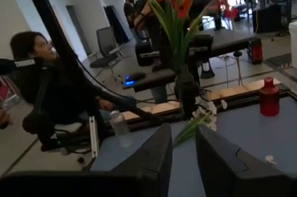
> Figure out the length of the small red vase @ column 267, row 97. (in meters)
0.130 m.
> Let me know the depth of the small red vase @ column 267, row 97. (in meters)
0.625 m.
